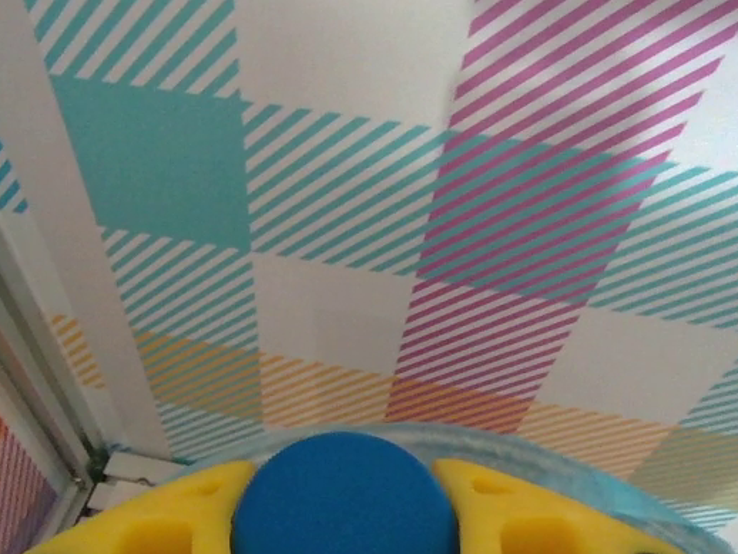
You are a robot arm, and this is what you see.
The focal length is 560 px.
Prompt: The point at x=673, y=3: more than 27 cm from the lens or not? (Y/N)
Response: N.

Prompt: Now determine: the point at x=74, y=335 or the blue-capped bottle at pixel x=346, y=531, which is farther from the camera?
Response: The point at x=74, y=335.

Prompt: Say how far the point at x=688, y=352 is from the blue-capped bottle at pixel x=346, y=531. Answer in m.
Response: 0.288 m.

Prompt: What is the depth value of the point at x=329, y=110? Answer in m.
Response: 0.233 m.

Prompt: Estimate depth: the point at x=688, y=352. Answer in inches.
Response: 11.9 in.

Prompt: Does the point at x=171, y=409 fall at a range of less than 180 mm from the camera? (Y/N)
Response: N.

